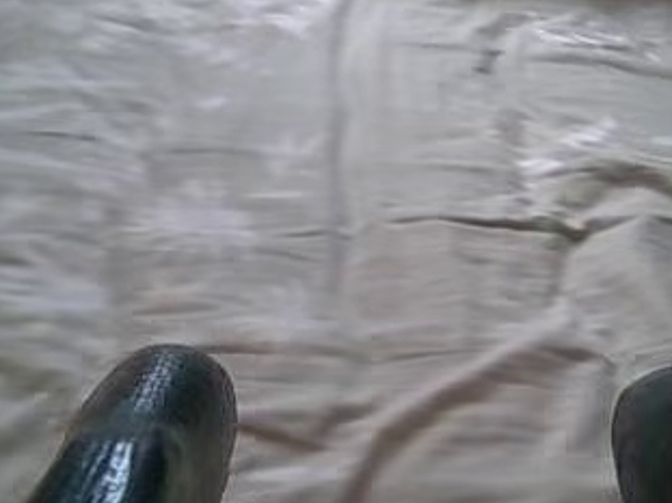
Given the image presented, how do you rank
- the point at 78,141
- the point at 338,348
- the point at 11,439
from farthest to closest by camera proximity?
the point at 78,141
the point at 338,348
the point at 11,439

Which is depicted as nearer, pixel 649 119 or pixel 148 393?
pixel 148 393

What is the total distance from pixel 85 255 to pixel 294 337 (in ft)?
0.464

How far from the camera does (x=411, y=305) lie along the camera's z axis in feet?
1.674

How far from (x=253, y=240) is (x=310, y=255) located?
0.037 m

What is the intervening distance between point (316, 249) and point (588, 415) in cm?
19.7

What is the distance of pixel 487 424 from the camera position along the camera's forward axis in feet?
1.422

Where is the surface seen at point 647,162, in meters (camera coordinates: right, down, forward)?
(0.238, -0.067, 0.669)

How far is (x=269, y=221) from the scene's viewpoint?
569 mm

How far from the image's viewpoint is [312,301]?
1.658 feet

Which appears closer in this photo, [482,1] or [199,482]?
[199,482]

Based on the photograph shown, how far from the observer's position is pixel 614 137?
697 millimetres

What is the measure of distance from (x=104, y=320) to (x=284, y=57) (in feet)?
1.181

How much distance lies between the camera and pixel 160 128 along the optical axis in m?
0.650

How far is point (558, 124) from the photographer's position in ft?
2.317

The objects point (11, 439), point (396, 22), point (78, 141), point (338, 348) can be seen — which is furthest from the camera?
point (396, 22)

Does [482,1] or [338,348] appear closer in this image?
[338,348]

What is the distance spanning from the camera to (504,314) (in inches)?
20.06

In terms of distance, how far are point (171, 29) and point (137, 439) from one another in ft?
2.488

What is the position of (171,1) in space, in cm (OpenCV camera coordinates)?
(-15.3, -23.0, 83.9)

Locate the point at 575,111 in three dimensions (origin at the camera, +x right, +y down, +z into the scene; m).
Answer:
(0.197, -0.115, 0.728)

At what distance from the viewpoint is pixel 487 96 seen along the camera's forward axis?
737mm

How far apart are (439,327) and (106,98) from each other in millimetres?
337
